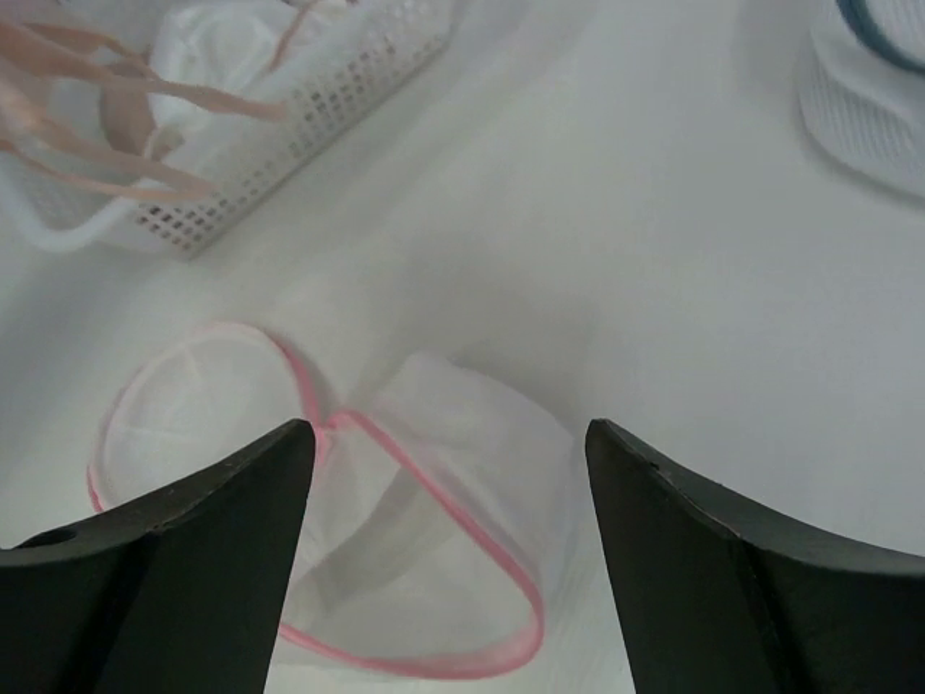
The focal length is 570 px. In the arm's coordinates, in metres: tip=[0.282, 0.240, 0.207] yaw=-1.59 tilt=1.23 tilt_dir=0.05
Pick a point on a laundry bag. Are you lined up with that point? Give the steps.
Laundry bag: at (431, 553)
Spot straight below the gripper: (503, 484)
Error right in the image: about -0.051 m
Error up in the image: about -0.029 m
Image right, in the arm's axes = (cos(yaw), sin(yaw)) = (cos(-1.59), sin(-1.59)) = (-0.019, -1.000)
Image up, in the arm's axes = (-sin(yaw), cos(yaw)) = (1.000, -0.019)
Move = error right * image right + error up * image up = -0.051 * (-0.019, -1.000) + (-0.029) * (1.000, -0.019) = (-0.028, 0.052) m
Goal = tip + move = (0.282, 0.240) + (-0.028, 0.052) = (0.254, 0.292) m
Length of the move = sqrt((-0.028)^2 + 0.052^2) = 0.059 m
Lined up (within 0.02 m)? 0.059 >= 0.02, so no
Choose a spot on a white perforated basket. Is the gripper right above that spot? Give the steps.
White perforated basket: at (373, 49)
Spot straight below the gripper: (503, 484)
Error right in the image: about -0.080 m
Error up in the image: about 0.289 m
Image right, in the arm's axes = (cos(yaw), sin(yaw)) = (cos(-1.59), sin(-1.59)) = (-0.019, -1.000)
Image up, in the arm's axes = (-sin(yaw), cos(yaw)) = (1.000, -0.019)
Move = error right * image right + error up * image up = -0.080 * (-0.019, -1.000) + 0.289 * (1.000, -0.019) = (0.291, 0.075) m
Goal = tip + move = (0.282, 0.240) + (0.291, 0.075) = (0.573, 0.315) m
Length of the move = sqrt(0.291^2 + 0.075^2) = 0.301 m
Lined up (within 0.02 m)? 0.301 >= 0.02, so no
